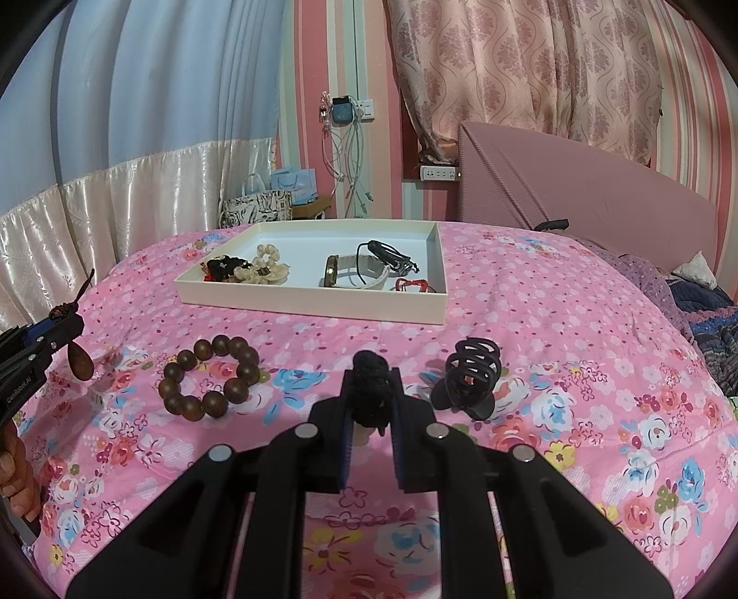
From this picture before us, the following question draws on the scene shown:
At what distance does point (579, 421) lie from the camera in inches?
5.87

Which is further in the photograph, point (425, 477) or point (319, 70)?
point (319, 70)

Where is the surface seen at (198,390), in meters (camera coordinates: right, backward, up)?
(-0.140, -0.193, -0.072)

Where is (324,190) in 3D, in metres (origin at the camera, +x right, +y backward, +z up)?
(-0.199, -1.173, 0.493)

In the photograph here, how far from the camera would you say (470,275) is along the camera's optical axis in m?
0.344

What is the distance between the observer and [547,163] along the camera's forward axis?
0.884 meters

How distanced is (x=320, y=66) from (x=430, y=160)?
2.094 ft

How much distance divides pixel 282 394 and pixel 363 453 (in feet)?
0.252

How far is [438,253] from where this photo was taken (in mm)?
348

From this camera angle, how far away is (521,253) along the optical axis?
15.28 inches

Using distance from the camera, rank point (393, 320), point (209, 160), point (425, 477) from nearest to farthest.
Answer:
point (425, 477) → point (393, 320) → point (209, 160)

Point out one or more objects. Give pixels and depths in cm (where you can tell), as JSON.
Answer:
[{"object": "flowered pink bedspread", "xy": [577, 368], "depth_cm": 19.3}, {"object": "cream scrunchie", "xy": [265, 267], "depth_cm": 34.7}, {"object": "black fuzzy hair tie", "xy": [371, 389]}, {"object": "watch", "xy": [350, 276]}]

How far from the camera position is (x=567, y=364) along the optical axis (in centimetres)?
19.9

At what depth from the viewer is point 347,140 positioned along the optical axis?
3.437 feet

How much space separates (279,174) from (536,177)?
1057 mm

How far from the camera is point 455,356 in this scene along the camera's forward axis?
0.560 ft

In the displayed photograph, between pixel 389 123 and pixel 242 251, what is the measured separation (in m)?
0.885

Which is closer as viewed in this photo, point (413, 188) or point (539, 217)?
point (539, 217)
